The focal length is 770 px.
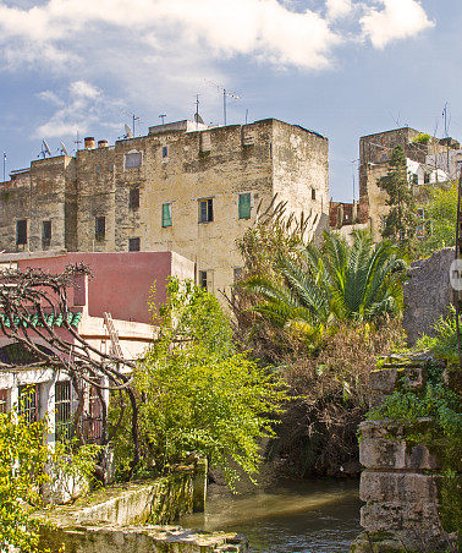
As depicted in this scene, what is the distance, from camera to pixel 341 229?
104ft

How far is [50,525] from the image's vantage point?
1078 cm

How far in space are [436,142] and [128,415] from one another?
2778 cm

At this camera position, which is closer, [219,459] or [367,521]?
[367,521]

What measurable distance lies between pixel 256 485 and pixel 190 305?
4.63 m

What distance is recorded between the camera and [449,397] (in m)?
9.45

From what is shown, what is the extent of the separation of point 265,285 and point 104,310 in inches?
197

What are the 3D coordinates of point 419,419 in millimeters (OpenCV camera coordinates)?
(2299, 1734, 9220)

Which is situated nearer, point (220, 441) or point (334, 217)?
point (220, 441)

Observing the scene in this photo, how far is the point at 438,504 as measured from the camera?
29.7 ft

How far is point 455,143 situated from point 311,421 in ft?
81.6

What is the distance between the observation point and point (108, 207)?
3340cm

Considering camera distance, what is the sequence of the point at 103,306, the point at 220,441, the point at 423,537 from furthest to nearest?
the point at 103,306
the point at 220,441
the point at 423,537

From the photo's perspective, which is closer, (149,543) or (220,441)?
(149,543)

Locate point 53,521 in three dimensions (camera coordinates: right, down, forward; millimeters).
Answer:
(-2489, 3441, 10923)

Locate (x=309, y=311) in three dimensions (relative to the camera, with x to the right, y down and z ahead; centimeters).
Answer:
(213, 94, 2057)

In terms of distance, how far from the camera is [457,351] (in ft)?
33.4

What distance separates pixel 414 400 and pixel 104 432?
6.32m

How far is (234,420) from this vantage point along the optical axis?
14.6 meters

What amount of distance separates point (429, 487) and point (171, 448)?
21.4 feet

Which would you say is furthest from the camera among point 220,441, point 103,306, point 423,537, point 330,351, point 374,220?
point 374,220

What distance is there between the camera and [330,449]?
18299 mm

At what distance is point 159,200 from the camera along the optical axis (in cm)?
3184
